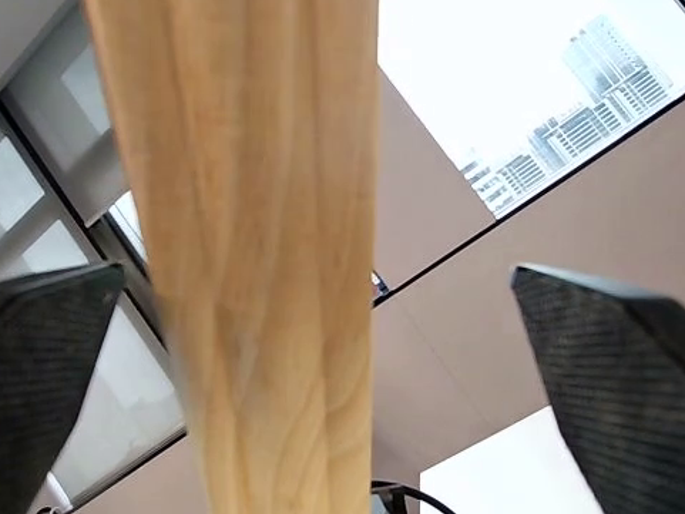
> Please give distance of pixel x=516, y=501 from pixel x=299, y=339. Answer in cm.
About 67.0 cm
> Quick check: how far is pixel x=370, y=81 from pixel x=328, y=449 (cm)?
About 7.0 cm
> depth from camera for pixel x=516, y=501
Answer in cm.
About 61.1 cm
